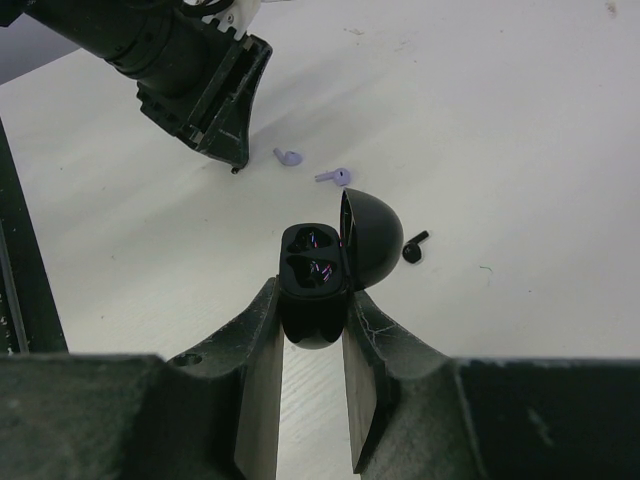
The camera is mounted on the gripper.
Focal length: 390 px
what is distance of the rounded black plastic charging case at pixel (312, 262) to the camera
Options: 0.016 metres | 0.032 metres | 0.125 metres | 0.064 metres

0.125 metres

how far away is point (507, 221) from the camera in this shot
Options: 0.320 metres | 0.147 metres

0.320 metres

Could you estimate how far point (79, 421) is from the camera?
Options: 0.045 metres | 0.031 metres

0.031 metres

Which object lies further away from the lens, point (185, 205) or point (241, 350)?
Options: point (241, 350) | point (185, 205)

point (185, 205)

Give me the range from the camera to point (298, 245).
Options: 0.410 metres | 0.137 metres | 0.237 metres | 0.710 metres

0.137 metres

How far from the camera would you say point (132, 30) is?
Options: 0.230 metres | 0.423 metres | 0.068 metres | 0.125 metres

0.230 metres

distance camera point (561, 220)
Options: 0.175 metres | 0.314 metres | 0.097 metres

0.314 metres

